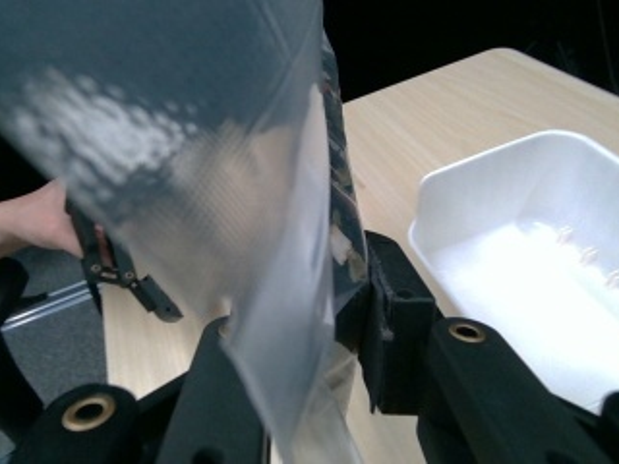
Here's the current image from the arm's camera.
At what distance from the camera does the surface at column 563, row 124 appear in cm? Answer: 47.4 centimeters.
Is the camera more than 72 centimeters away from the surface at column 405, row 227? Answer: No.
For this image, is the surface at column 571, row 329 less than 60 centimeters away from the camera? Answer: Yes.
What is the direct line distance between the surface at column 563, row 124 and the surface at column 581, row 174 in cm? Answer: 18.1 centimeters.
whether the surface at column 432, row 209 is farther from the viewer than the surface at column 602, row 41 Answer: No.
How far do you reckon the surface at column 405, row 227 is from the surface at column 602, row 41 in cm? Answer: 118.9 centimeters.
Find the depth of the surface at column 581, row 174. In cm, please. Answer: 32.6 centimeters.
